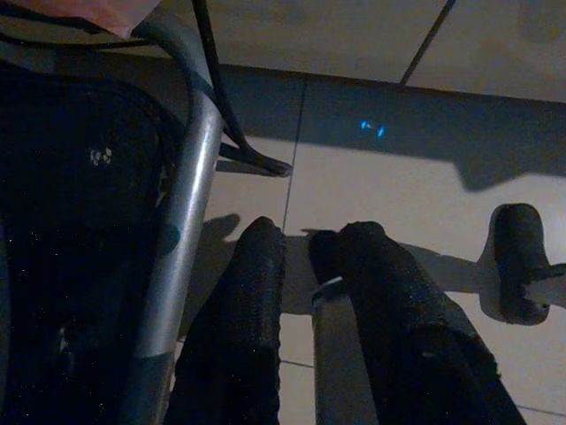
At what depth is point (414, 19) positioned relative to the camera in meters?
0.384

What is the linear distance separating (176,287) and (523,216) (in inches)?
22.67

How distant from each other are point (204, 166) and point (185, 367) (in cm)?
16.7

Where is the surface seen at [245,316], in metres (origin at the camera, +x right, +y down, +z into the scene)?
(-0.008, 0.018, 0.064)

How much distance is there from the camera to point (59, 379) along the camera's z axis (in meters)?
0.229

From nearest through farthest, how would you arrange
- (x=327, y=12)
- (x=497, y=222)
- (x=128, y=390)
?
(x=128, y=390) < (x=327, y=12) < (x=497, y=222)

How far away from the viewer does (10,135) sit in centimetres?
24.8

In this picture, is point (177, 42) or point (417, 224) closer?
point (177, 42)

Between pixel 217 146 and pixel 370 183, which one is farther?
pixel 370 183

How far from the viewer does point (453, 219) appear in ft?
1.950

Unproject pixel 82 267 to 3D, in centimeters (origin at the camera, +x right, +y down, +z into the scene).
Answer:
(-13.6, 3.5, 23.3)

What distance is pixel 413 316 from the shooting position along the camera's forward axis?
0.062 meters

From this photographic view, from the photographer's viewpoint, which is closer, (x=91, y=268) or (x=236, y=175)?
(x=91, y=268)

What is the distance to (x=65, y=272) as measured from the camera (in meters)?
0.234

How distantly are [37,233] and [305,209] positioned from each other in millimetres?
433

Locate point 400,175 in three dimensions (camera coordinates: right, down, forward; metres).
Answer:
(0.190, -0.067, 0.600)

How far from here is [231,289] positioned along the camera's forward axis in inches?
2.73

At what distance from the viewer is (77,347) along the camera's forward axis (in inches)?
9.04

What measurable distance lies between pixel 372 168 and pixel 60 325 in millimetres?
499

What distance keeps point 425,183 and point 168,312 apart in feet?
1.664

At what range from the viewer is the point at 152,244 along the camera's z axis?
228 millimetres

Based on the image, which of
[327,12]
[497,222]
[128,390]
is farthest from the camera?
[497,222]

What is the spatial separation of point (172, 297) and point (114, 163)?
0.333 ft
